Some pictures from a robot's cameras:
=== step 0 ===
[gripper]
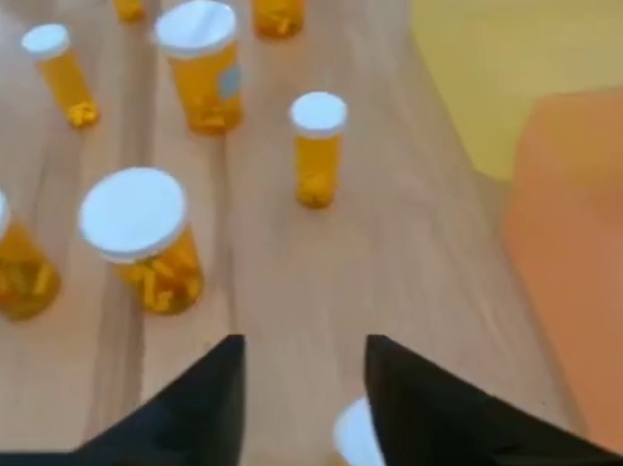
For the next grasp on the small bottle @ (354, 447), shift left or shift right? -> right
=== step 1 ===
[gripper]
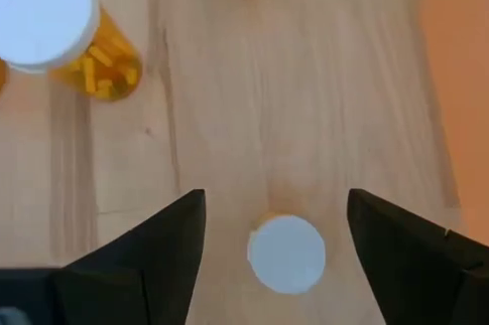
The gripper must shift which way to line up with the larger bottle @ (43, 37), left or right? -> left
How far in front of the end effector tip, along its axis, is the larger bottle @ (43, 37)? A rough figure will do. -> approximately 3 cm
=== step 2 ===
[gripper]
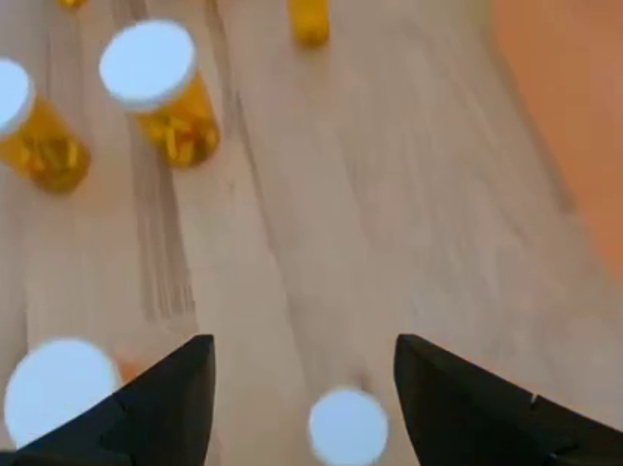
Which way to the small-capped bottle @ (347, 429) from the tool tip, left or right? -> right
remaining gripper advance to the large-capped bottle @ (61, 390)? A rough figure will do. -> approximately 6 cm
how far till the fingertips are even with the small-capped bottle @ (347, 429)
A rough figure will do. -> approximately 4 cm
